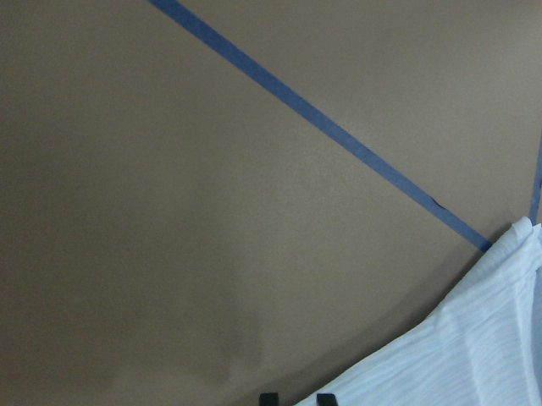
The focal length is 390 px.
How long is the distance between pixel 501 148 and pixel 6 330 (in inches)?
12.71

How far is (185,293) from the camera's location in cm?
17.3

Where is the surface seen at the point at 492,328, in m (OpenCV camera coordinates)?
(0.139, 0.077, 0.246)

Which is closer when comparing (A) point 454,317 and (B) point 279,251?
(B) point 279,251

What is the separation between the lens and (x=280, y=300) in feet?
0.633

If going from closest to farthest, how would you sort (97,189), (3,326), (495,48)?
(3,326), (97,189), (495,48)

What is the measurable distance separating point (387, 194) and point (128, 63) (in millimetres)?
157

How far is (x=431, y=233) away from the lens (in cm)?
24.7

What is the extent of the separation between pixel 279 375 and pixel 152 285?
74 millimetres

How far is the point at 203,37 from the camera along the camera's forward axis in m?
0.198

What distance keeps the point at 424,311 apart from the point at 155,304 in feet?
0.518

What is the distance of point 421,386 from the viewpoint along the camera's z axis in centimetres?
21.6

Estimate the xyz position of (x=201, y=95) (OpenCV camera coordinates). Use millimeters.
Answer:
(-34, -54, 192)

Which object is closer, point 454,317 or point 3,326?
point 3,326

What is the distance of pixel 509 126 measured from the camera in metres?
0.307

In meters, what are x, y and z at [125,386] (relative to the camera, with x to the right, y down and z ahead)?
(-0.058, 0.072, 0.156)

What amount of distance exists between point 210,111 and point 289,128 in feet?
0.144

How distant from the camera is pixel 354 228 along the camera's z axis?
0.221m

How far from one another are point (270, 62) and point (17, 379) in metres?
0.182

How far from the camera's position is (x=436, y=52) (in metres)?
0.281

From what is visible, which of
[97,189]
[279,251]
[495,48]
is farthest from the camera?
[495,48]

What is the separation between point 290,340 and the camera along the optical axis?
0.629 ft

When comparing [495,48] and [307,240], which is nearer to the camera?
[307,240]
